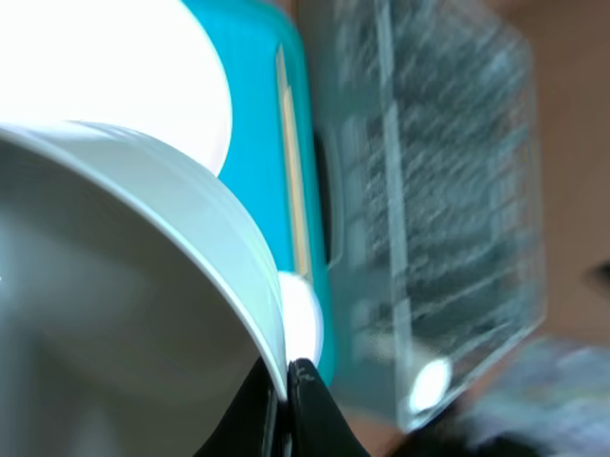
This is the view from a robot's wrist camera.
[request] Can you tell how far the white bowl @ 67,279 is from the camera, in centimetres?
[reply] 12.5 centimetres.
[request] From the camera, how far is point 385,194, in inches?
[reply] 16.1 inches.
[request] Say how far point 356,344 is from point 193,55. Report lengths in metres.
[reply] 0.320 metres.
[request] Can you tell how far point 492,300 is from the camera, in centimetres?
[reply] 76.8 centimetres.
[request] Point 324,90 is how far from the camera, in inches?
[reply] 17.4 inches.
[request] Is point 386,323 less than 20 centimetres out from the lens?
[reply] Nope.
